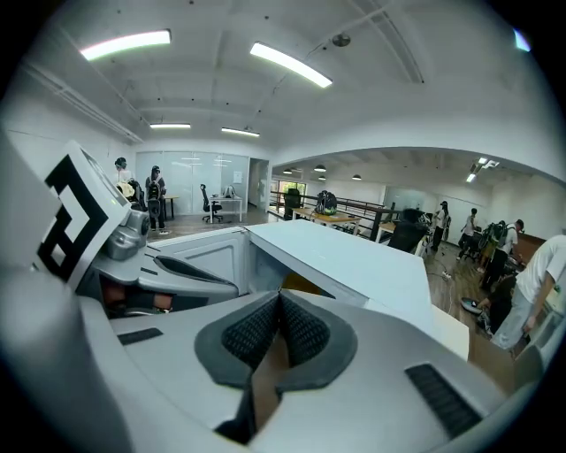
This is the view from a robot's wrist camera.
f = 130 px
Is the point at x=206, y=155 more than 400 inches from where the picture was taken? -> Nope
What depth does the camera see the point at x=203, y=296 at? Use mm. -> Approx. 93 millimeters
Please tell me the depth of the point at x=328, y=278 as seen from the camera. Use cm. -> Approx. 19.0 centimeters
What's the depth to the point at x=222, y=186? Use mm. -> Approx. 4661 millimeters
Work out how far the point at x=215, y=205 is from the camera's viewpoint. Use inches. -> Approx. 151.9 inches
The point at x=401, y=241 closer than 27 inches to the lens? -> Nope
